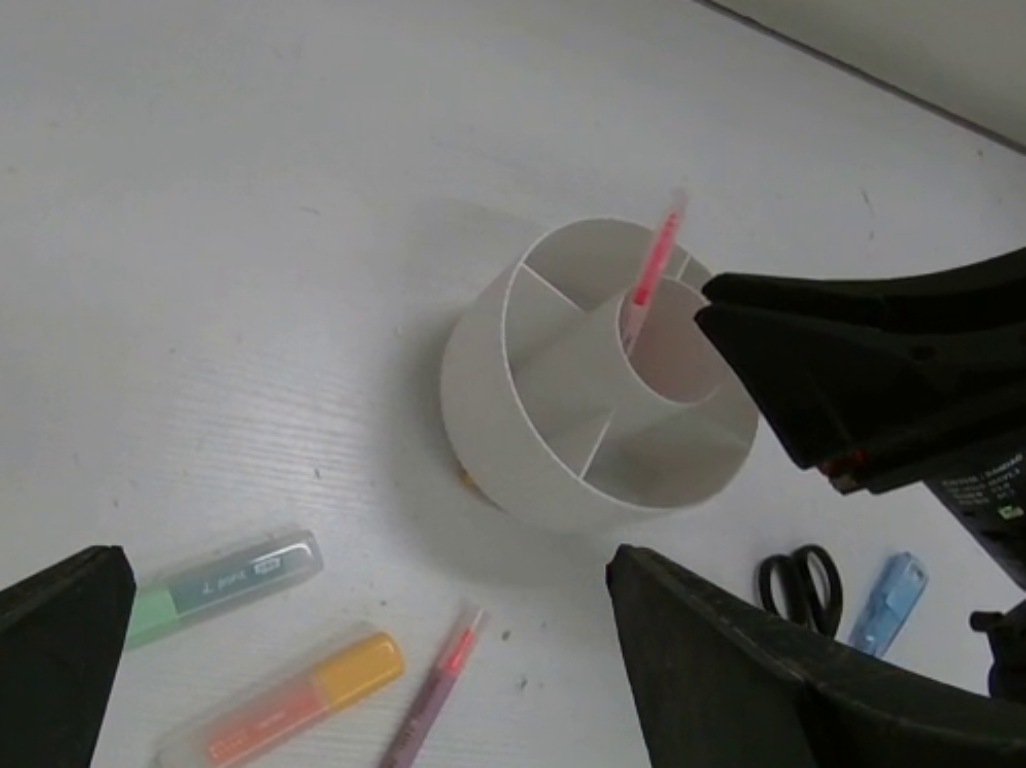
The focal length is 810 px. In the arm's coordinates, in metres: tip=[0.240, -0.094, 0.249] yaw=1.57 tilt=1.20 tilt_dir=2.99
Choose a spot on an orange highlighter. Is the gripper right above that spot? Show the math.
Orange highlighter: pixel (200, 752)
Going straight down, the gripper lands at: (195, 649)
Error right in the image ≈ 0.004 m
Error up in the image ≈ -0.044 m
Image right, in the arm's axes = (cos(yaw), sin(yaw)) = (cos(1.57), sin(1.57)) = (0.001, 1.000)
Image up, in the arm's axes = (-sin(yaw), cos(yaw)) = (-1.000, 0.001)
Move = error right × image right + error up × image up = 0.004 × (0.001, 1.000) + (-0.044) × (-1.000, 0.001) = (0.044, 0.004) m
Goal = tip + move = (0.240, -0.094) + (0.044, 0.004) = (0.284, -0.090) m
Length of the move = √(0.044² + 0.004²) = 0.044 m
Lined up (within 0.02 m)? 0.044 ≥ 0.02, so no
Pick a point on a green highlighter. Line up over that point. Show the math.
Green highlighter: pixel (182, 598)
Going straight down, the gripper lands at: (195, 649)
Error right in the image ≈ -0.009 m
Error up in the image ≈ 0.022 m
Image right, in the arm's axes = (cos(yaw), sin(yaw)) = (cos(1.57), sin(1.57)) = (0.001, 1.000)
Image up, in the arm's axes = (-sin(yaw), cos(yaw)) = (-1.000, 0.001)
Move = error right × image right + error up × image up = -0.009 × (0.001, 1.000) + 0.022 × (-1.000, 0.001) = (-0.022, -0.009) m
Goal = tip + move = (0.240, -0.094) + (-0.022, -0.009) = (0.218, -0.103) m
Length of the move = √((-0.022)² + (-0.009)²) = 0.024 m
Lined up already (within 0.02 m)? 0.024 ≥ 0.02, so no
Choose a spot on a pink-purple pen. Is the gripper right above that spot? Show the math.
Pink-purple pen: pixel (398, 760)
Going straight down, the gripper lands at: (195, 649)
Error right in the image ≈ 0.098 m
Error up in the image ≈ -0.050 m
Image right, in the arm's axes = (cos(yaw), sin(yaw)) = (cos(1.57), sin(1.57)) = (0.001, 1.000)
Image up, in the arm's axes = (-sin(yaw), cos(yaw)) = (-1.000, 0.001)
Move = error right × image right + error up × image up = 0.098 × (0.001, 1.000) + (-0.050) × (-1.000, 0.001) = (0.050, 0.098) m
Goal = tip + move = (0.240, -0.094) + (0.050, 0.098) = (0.290, 0.004) m
Length of the move = √(0.050² + 0.098²) = 0.110 m
Lined up (within 0.02 m)? 0.110 ≥ 0.02, so no
